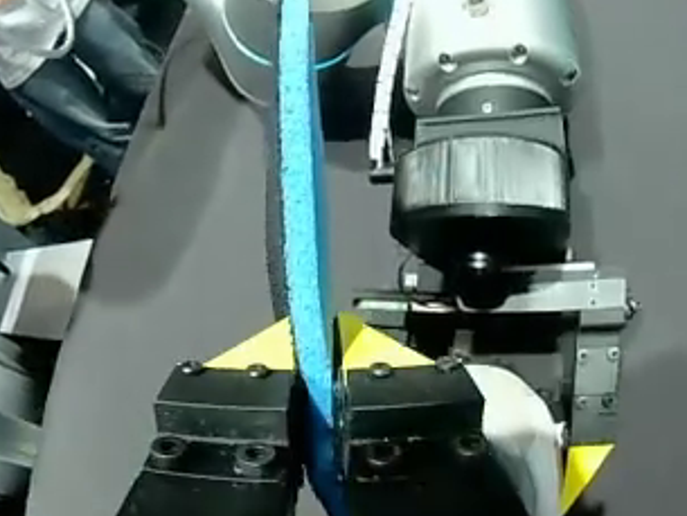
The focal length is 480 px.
### quick check: the point at x=408, y=176 or the point at x=582, y=503 closer to cam?
The point at x=408, y=176

### quick check: the point at x=7, y=188 or the point at x=262, y=113 closer to cam?
The point at x=262, y=113

### quick check: the point at x=239, y=183 or the point at x=676, y=248 closer to cam?
The point at x=676, y=248

### what depth is the point at x=683, y=143 at
Measure in centimeters.
25.1 cm

### Q: distance between the point at x=7, y=188 and the point at x=582, y=503 (centimeters)?
194.0 cm

### What is the Euclidean distance between the point at x=239, y=183 and the point at x=676, y=248 (centimeters)?
34.2 cm

